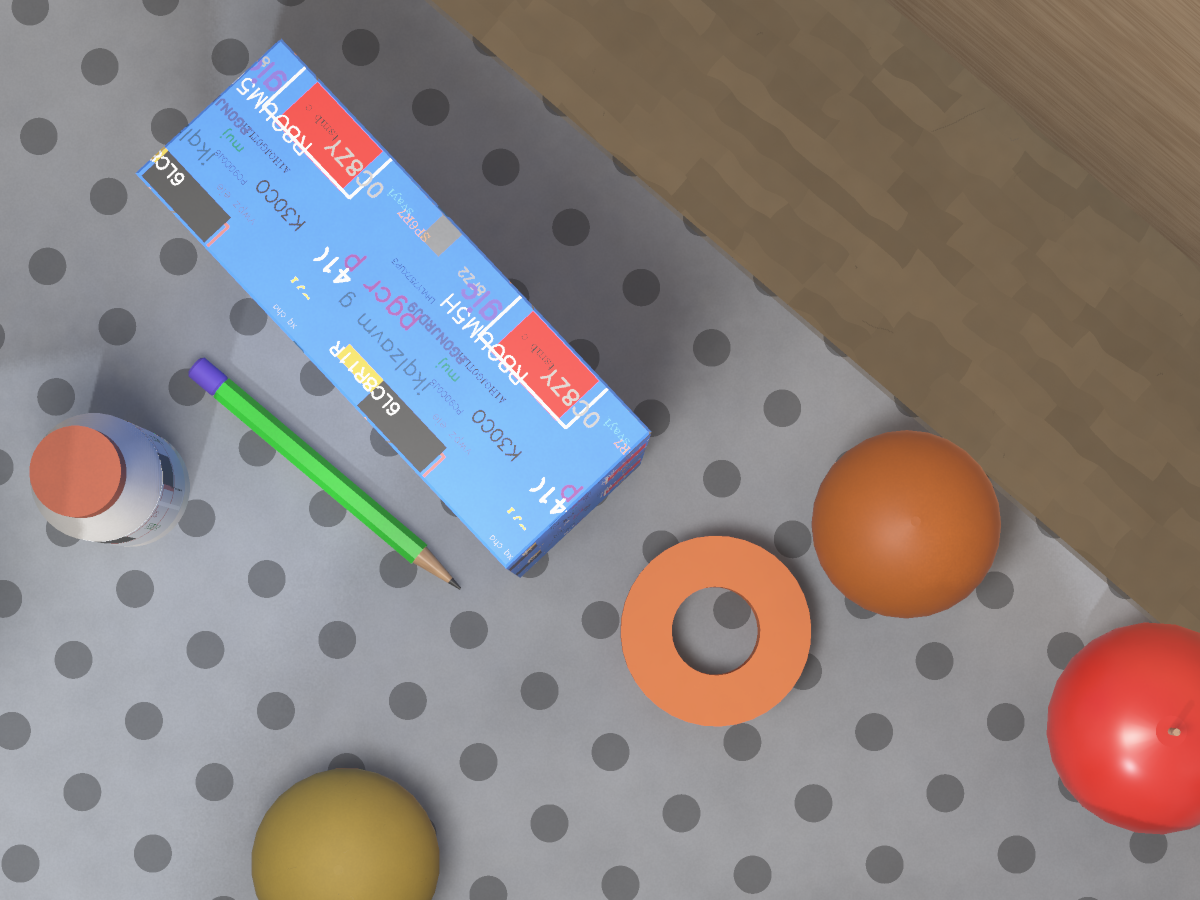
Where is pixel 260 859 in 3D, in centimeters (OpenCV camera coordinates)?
(-11.9, 14.3, 110.2)

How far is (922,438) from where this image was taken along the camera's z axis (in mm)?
1114

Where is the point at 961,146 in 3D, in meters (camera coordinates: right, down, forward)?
(0.210, -0.176, 1.834)

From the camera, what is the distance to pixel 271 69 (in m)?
0.96

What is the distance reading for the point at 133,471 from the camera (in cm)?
105.5

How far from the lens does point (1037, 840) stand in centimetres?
115.4

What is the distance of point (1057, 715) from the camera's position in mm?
1112

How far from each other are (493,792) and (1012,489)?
2.400 feet

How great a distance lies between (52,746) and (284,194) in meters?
0.29

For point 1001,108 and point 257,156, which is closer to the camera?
point 257,156

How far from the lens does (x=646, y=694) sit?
3.731 ft

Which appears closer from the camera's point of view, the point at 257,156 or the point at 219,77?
the point at 257,156

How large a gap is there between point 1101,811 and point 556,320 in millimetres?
266

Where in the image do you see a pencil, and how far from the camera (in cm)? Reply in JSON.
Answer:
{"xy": [317, 468], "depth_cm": 115.2}

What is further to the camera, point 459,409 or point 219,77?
point 219,77

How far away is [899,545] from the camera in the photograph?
109.4 cm

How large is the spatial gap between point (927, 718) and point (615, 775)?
116mm

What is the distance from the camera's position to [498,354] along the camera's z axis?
958mm

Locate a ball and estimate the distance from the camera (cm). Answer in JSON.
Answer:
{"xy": [906, 524], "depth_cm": 109.3}
